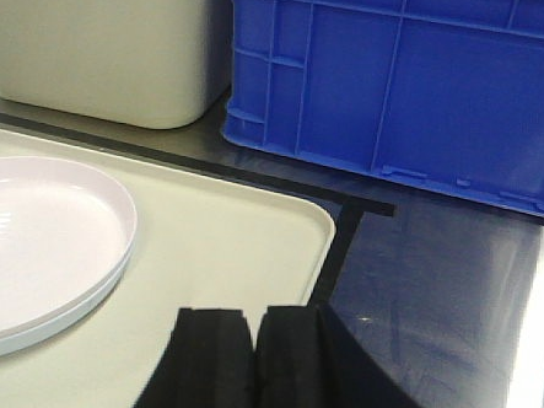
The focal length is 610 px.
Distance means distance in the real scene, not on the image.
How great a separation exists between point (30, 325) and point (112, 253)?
0.267ft

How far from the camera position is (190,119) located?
0.553 m

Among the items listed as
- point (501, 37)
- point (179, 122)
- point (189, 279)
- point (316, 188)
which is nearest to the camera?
point (189, 279)

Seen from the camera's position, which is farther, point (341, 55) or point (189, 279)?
point (341, 55)

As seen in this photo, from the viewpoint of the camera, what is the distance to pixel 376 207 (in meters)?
0.465

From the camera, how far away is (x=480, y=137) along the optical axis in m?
0.451

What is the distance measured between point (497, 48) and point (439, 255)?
14.4 centimetres

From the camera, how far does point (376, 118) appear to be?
0.471 metres

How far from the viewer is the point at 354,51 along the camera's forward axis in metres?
0.448

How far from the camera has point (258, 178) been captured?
489 mm

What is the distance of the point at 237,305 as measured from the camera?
36.5 centimetres

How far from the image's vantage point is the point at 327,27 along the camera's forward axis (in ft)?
1.463

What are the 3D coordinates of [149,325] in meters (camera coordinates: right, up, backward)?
(-0.070, -0.069, -0.347)

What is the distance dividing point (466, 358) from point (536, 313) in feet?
0.215

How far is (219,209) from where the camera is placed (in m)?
0.447

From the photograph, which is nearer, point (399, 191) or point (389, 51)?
point (389, 51)

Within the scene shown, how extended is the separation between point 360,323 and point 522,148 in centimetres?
18.8

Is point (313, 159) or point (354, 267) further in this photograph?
point (313, 159)

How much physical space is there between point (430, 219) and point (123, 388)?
255 millimetres

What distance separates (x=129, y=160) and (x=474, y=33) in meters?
0.269

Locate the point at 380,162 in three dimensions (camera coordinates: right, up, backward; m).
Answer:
(0.086, 0.033, -0.490)

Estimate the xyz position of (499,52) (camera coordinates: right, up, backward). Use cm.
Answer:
(15.2, 10.2, -41.4)

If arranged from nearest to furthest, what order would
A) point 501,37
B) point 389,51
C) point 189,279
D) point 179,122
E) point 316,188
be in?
1. point 189,279
2. point 501,37
3. point 389,51
4. point 316,188
5. point 179,122
